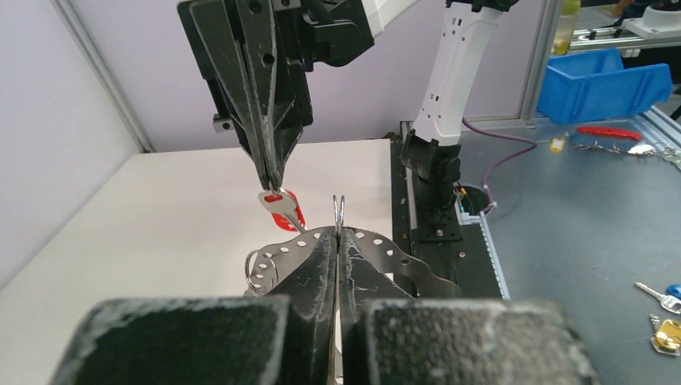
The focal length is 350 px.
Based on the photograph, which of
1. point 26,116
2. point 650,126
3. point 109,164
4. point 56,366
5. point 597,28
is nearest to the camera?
point 56,366

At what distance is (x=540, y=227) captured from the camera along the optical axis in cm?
57.3

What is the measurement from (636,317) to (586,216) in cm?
18.7

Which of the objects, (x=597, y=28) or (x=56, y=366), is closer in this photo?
(x=56, y=366)

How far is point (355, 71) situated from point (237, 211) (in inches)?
16.69

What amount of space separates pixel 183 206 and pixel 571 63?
98.3 centimetres

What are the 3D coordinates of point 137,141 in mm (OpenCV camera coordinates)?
(-574, -143, 975)

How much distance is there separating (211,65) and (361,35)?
158 mm

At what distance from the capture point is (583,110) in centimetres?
77.0

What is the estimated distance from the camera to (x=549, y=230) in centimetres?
56.7

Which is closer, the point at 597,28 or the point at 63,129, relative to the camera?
the point at 63,129

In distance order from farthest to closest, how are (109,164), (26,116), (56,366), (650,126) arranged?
(109,164) → (650,126) → (26,116) → (56,366)

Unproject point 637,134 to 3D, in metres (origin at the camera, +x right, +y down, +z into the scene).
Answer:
(0.633, -0.123, 0.725)

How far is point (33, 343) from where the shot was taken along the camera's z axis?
0.530 meters

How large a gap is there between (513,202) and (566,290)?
0.620 ft

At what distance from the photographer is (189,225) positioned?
2.279 ft

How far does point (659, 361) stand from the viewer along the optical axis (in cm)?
39.8

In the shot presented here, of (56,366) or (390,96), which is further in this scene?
(390,96)

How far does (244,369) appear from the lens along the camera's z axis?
30mm

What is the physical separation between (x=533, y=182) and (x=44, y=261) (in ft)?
3.142

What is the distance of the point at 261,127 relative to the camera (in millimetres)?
215

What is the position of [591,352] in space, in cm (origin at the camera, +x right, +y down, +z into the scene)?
(30.5, 19.5, 41.4)

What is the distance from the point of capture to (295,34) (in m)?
0.249
